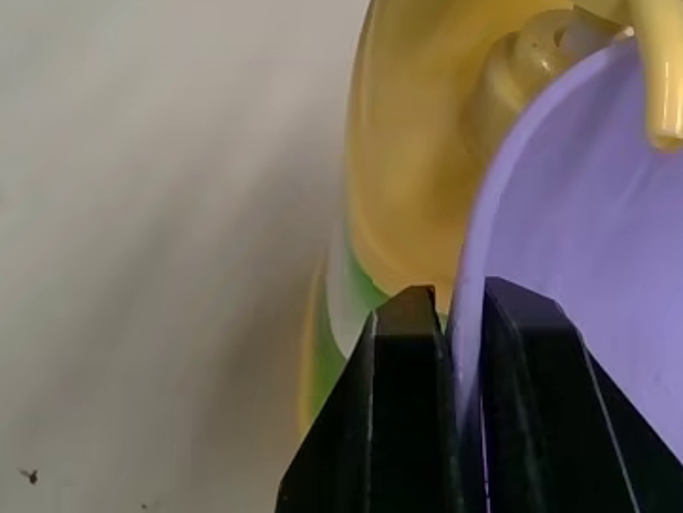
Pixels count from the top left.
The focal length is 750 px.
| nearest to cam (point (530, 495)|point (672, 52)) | point (530, 495) |
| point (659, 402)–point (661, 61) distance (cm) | 6.7 |
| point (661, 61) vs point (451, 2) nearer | point (661, 61) |
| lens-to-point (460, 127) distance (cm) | 13.9 |
